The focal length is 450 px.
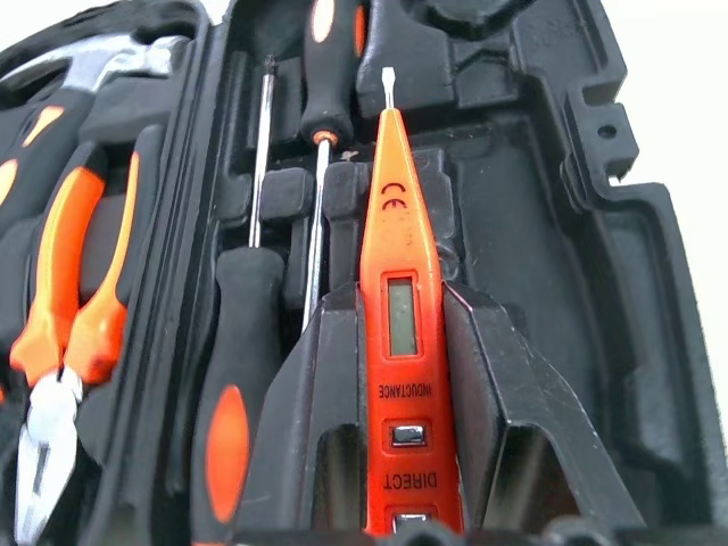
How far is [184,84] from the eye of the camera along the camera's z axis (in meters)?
0.185

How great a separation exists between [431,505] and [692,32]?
0.188m

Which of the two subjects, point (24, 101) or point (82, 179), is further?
point (24, 101)

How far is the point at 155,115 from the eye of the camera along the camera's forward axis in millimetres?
185

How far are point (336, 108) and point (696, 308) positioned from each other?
0.124 metres

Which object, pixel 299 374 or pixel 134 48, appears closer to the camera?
pixel 299 374

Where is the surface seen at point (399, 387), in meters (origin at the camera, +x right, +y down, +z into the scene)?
(0.006, 0.021, 0.082)

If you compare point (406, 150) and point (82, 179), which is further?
point (82, 179)

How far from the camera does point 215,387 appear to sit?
0.409 ft

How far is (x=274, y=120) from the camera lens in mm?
176

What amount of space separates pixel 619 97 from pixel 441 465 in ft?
0.488

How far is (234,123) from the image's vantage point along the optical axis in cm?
17.3

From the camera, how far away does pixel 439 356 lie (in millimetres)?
84

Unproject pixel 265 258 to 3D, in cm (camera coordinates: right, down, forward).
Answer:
(-3.1, -0.5, 14.1)

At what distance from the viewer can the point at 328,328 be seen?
0.076 metres

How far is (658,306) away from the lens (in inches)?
4.17

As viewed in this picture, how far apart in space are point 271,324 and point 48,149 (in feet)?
0.465

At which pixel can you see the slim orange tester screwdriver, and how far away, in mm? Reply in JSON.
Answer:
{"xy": [398, 239], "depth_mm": 94}
